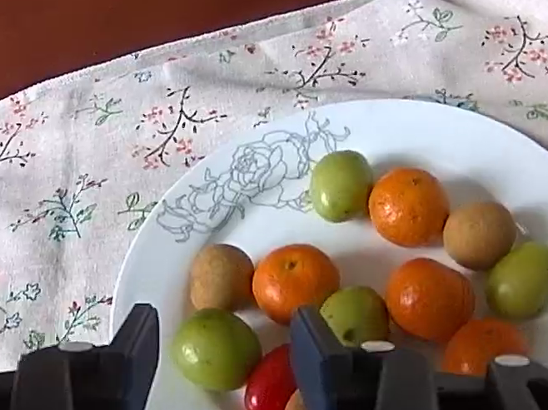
### need width of the green fruit at (216, 348)
Roughly 3.0 cm.

### Given the white plate at (244, 195) and the orange at (429, 299), return the one farther from the camera.
The white plate.

### For this image, determine the depth of the green fruit at (216, 348).
Roughly 21.4 cm.

